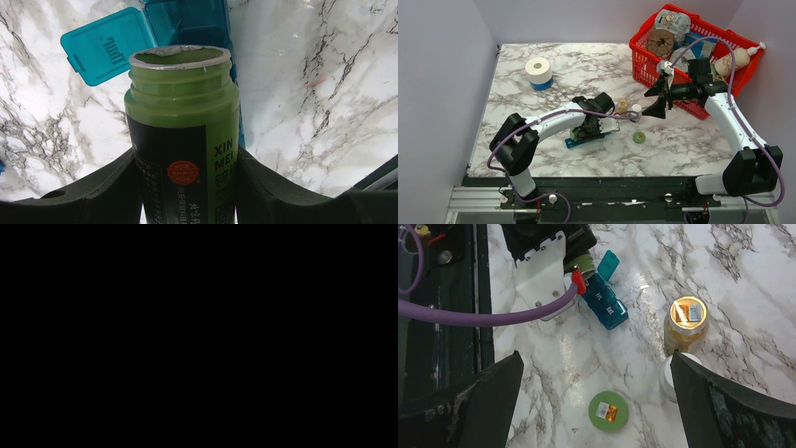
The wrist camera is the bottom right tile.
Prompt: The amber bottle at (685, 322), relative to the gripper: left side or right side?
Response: right

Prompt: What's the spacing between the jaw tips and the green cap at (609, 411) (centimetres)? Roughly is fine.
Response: 20

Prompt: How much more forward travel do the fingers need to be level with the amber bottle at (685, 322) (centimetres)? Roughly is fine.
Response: 9

